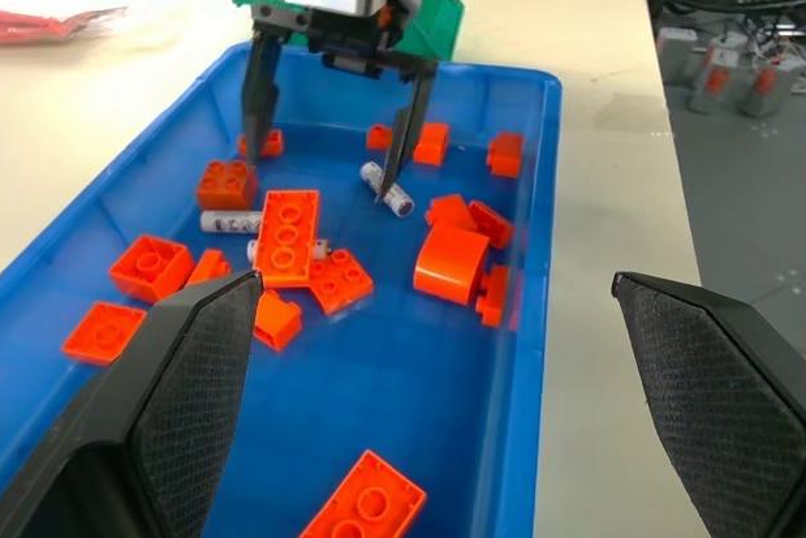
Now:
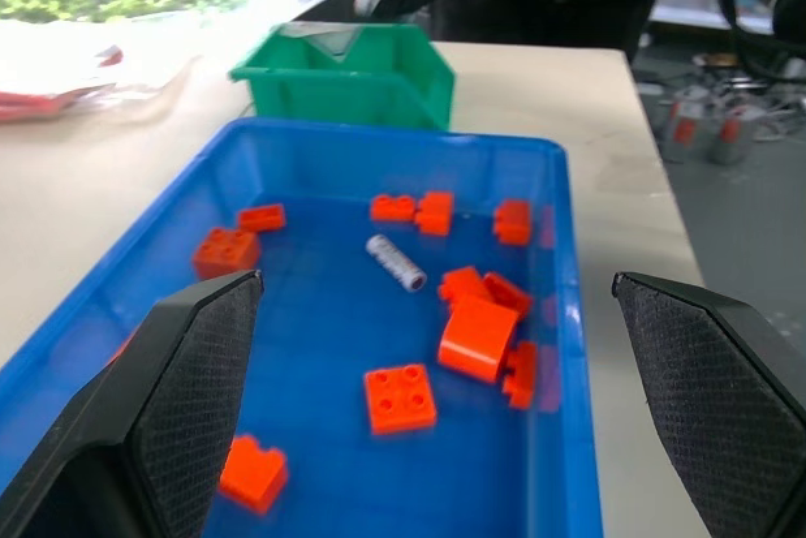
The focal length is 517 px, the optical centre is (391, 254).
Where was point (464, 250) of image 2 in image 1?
[454, 179]
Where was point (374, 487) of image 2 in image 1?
[347, 389]
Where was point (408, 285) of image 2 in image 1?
[396, 210]
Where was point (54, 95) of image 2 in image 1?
[64, 18]
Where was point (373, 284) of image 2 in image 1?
[363, 209]
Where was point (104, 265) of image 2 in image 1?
[104, 176]
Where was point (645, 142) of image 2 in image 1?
[654, 83]
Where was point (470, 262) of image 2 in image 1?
[457, 190]
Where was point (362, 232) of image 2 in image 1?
[357, 159]
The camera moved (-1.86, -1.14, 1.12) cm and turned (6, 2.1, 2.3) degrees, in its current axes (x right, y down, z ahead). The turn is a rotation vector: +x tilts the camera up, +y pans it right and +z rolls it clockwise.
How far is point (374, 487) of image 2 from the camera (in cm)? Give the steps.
Same point in image 1: (347, 389)
Lens distortion: small
Without the rotation = (347, 389) rotated by (-6, -2.1, -2.3) degrees = (333, 451)
Shift in x = 333 - 374 = -41 px
Pixels from centre = 333 - 391 = -58 px
Depth = (focal length * move right - pixels from centre * move ahead) / shift = (517 * (-1.86) - (-58) * 1.12) / (-41) = (-961.62 - (-64.96)) / (-41) = -896.66 / (-41) = 21.9 cm
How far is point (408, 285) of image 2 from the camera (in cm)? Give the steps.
Same point in image 1: (396, 210)
Lens distortion: small
Without the rotation = (396, 210) rotated by (-6, -2.1, -2.3) degrees = (376, 264)
Shift in x = 376 - 408 = -32 px
Pixels from centre = 376 - 391 = -15 px
Depth = (focal length * move right - pixels from centre * move ahead) / shift = (517 * (-1.86) - (-15) * 1.12) / (-32) = (-961.62 - (-16.8)) / (-32) = -944.82 / (-32) = 29.5 cm
